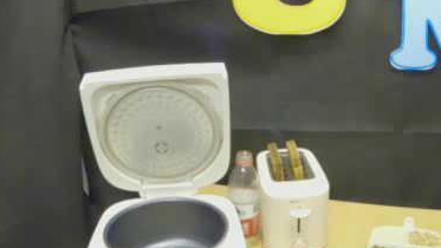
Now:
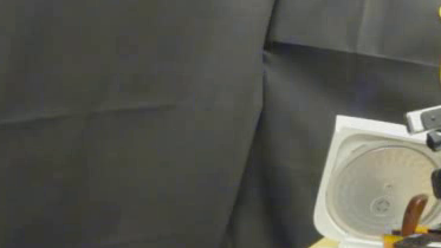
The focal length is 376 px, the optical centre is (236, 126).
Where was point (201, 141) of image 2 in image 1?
[27, 125]
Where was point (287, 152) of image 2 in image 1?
hidden
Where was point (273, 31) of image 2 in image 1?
[74, 4]
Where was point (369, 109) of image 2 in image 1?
[174, 53]
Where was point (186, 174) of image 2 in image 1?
[23, 159]
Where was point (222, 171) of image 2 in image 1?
[60, 148]
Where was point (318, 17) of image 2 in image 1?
out of view
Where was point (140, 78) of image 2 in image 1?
out of view
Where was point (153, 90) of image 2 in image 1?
out of view
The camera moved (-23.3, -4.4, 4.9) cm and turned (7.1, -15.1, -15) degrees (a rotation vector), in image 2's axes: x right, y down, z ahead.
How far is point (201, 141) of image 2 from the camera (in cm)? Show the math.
Match in image 1: (27, 125)
Lens distortion: too large to triangulate
Depth by eye ≈ 106.3 cm
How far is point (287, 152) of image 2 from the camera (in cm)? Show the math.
Match in image 1: hidden, so can't triangulate
Depth by eye ≈ 119.1 cm
